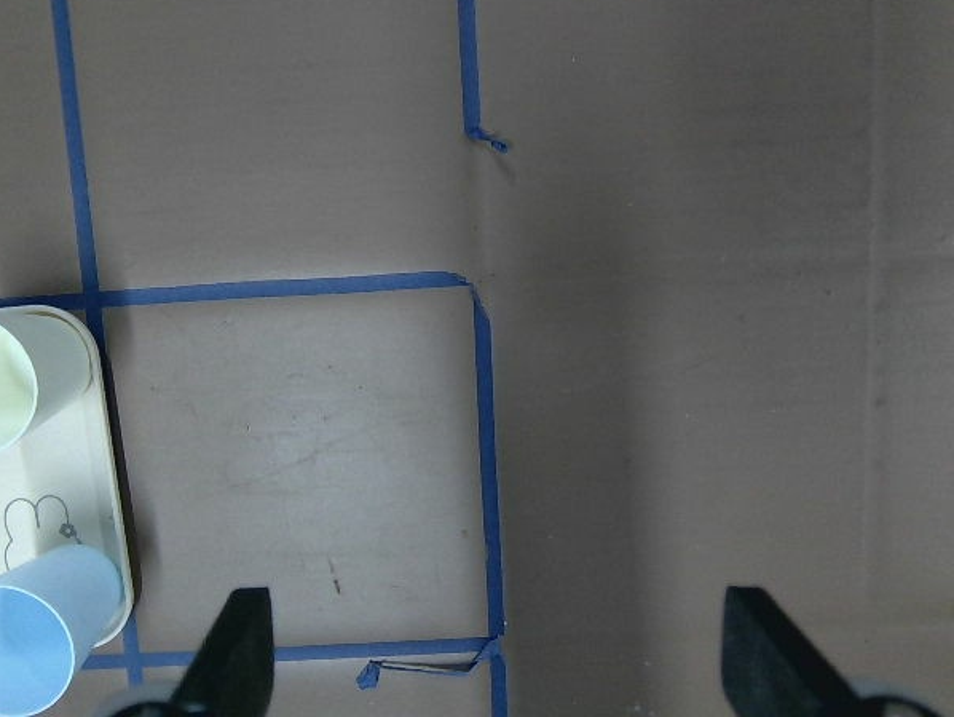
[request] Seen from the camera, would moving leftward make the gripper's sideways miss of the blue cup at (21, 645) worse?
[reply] no
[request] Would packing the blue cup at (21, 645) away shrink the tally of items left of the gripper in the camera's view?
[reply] yes
